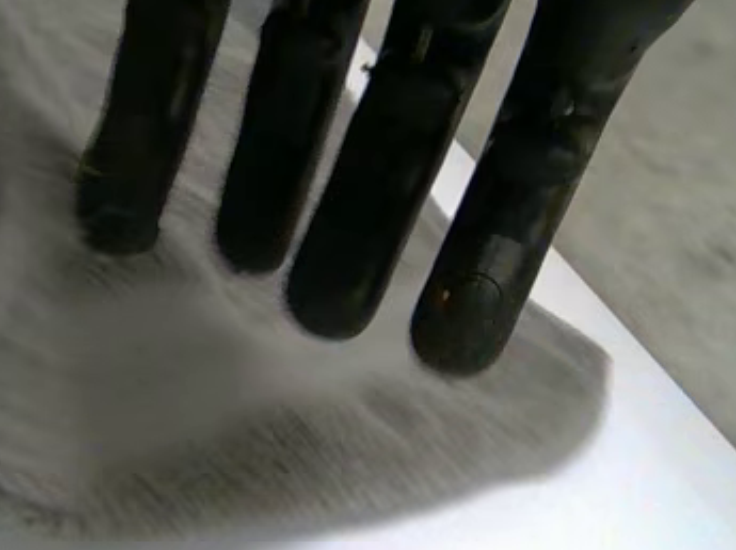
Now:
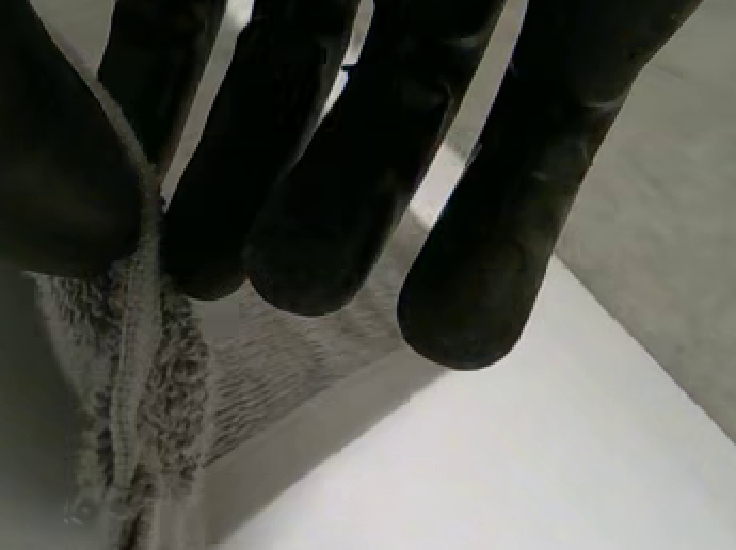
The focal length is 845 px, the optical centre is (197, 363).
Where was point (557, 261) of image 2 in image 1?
[705, 418]
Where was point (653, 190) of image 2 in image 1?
out of view
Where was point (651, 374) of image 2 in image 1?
out of view
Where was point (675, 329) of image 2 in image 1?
out of view
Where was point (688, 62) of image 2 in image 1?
out of view
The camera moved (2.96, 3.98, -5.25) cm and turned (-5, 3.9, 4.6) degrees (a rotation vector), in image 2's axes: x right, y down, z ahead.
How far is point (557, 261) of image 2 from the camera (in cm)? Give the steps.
In image 1: (705, 418)
Lens distortion: small
With the camera's turn undone = (705, 418) rotated by (5, -3.9, -4.6) degrees = (630, 306)
Parallax in x = 630 - 557 = 73 px
Pixels from centre = 630 - 197 = 433 px
Depth = (focal length * move right - pixels from centre * move ahead) / parallax = (845 * 2.96 - 433 * (-5.25)) / 73 = (2501.2 - (-2273.25)) / 73 = 4774.45 / 73 = 65.4 cm
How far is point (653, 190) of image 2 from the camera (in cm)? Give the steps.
In image 1: out of view, so can't triangulate
Estimated depth ≈ 60.6 cm
